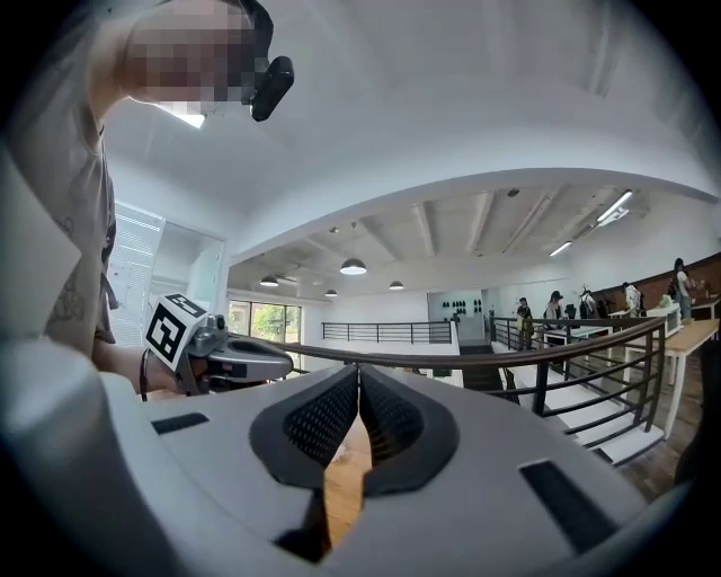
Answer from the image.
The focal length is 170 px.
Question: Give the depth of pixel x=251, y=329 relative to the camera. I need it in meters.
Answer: About 5.902 m.

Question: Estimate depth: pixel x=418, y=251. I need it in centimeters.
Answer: About 591.8 cm.

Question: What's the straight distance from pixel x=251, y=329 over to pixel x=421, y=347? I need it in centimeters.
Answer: About 663.5 cm.

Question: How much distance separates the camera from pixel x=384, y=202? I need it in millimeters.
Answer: About 1292 mm.

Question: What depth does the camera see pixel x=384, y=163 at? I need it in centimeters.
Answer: About 128.6 cm.

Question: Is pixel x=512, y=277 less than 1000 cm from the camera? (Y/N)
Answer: Y.

